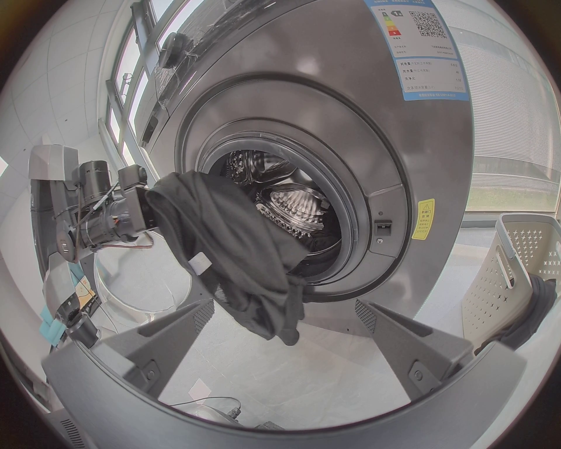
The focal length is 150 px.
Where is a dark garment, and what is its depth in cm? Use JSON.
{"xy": [203, 212], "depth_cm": 16.6}
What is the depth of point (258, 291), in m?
0.176
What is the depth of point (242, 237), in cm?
18.2
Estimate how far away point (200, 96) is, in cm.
15.2
